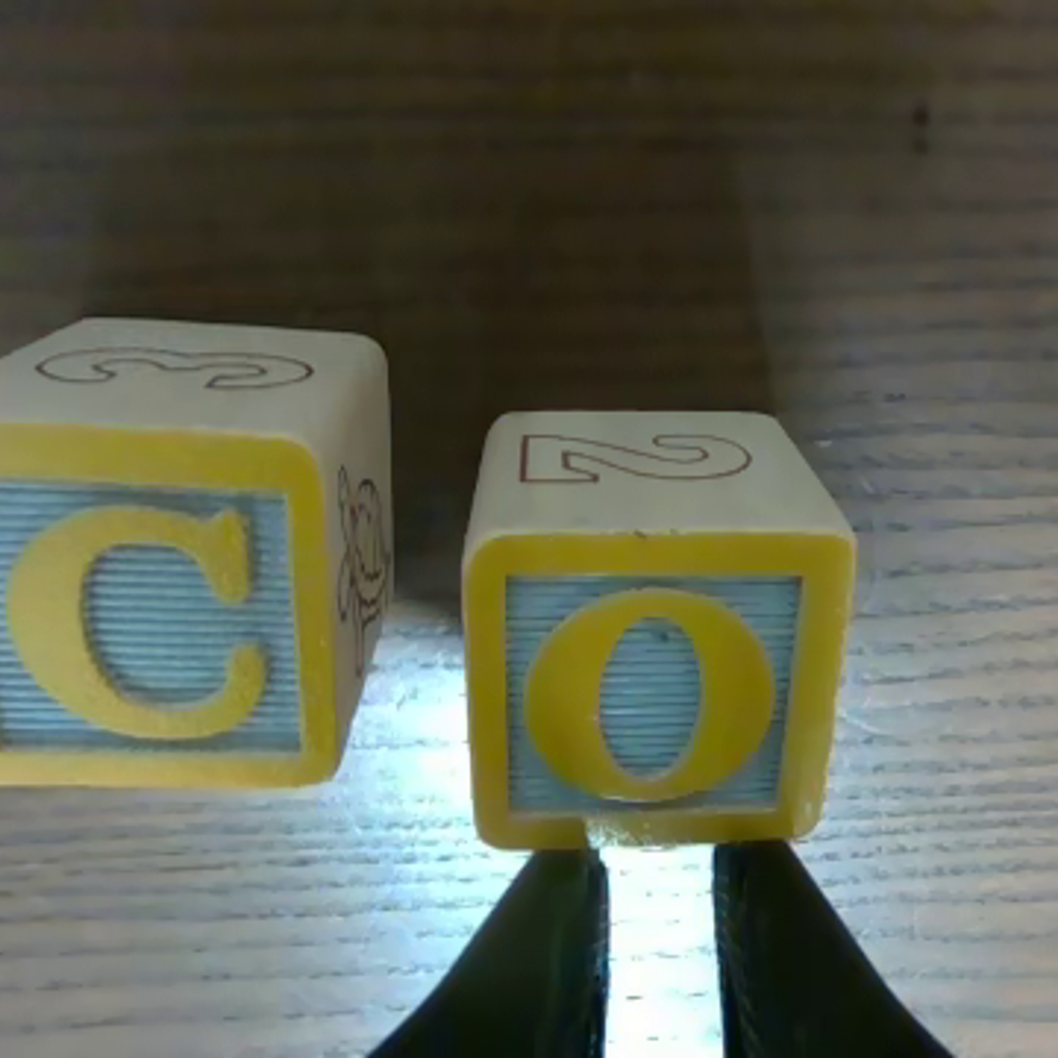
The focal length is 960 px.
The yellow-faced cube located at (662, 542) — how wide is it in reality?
2.9 centimetres.

